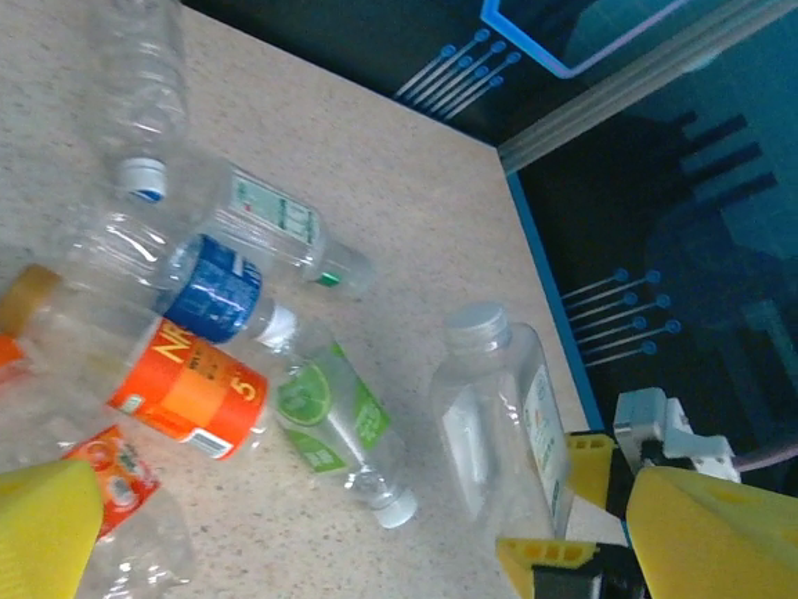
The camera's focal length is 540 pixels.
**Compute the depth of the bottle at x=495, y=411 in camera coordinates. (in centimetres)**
Roughly 32.0 cm

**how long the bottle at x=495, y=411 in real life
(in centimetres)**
Roughly 14.9 cm

